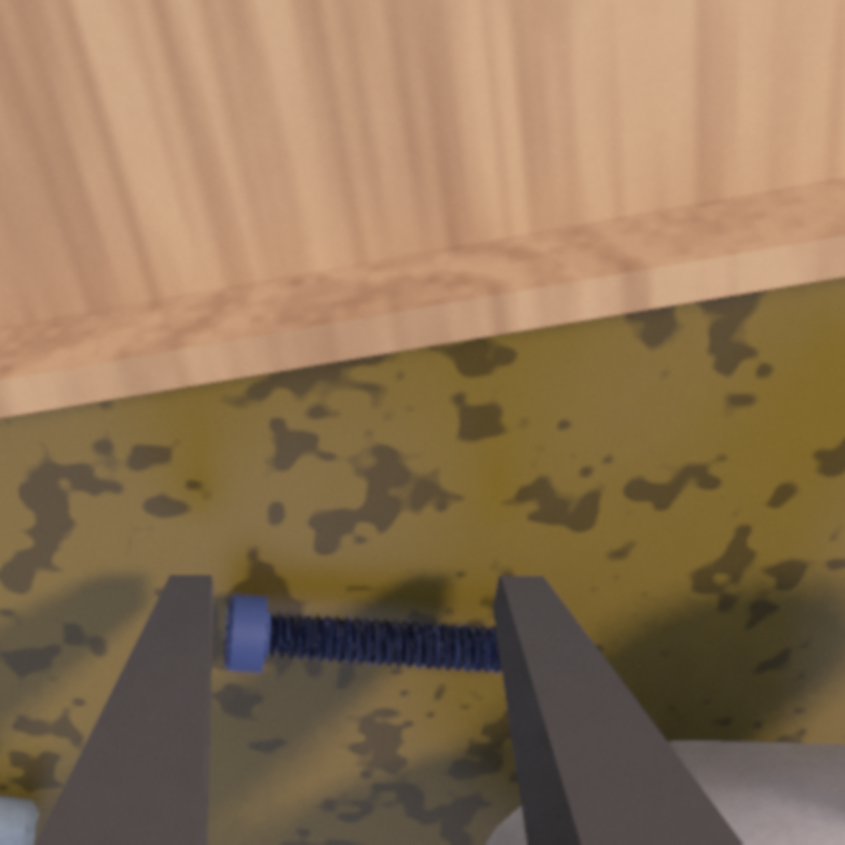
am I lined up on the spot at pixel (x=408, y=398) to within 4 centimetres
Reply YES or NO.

YES

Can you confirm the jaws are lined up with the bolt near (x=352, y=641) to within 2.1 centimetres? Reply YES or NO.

YES

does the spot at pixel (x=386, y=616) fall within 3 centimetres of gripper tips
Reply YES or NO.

YES

